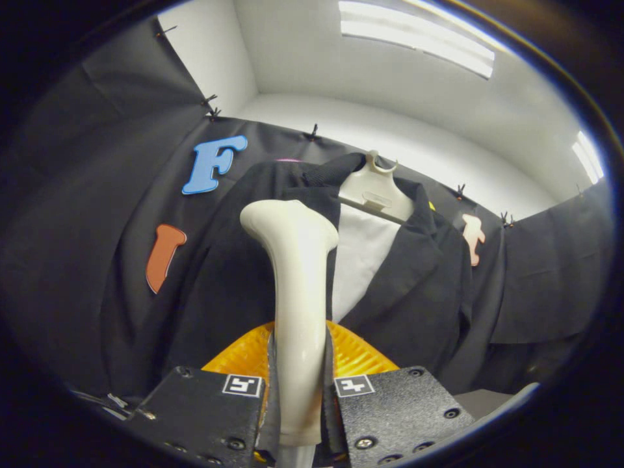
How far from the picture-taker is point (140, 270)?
0.571m

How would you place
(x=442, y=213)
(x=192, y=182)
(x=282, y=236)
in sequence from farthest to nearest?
(x=442, y=213)
(x=192, y=182)
(x=282, y=236)

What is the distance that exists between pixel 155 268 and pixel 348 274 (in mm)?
706

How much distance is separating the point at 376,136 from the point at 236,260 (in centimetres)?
151.1

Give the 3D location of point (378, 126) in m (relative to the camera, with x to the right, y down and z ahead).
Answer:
(0.530, -0.967, 1.376)

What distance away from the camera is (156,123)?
52.4 cm

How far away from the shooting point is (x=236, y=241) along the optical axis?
0.746ft

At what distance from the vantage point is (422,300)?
0.221 m

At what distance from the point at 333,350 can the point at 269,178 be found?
25.9 cm

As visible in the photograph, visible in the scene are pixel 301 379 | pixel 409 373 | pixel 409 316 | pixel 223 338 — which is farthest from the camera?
pixel 409 316

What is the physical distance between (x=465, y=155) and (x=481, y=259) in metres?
1.067

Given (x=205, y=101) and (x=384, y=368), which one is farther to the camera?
(x=205, y=101)

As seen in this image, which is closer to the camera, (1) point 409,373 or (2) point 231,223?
(1) point 409,373

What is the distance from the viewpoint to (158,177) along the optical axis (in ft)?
2.121

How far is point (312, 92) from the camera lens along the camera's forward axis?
168.5cm

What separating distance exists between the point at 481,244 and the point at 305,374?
1.150m

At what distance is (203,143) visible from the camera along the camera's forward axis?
792 millimetres

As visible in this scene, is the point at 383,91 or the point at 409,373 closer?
the point at 409,373

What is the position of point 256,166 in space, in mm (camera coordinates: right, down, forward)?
(-86, -121, 304)

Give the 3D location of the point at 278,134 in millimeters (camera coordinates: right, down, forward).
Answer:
(-162, -571, 923)

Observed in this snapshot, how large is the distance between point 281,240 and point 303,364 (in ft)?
0.283

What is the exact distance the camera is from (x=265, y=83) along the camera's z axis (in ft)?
5.387

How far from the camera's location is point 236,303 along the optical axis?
0.636 ft
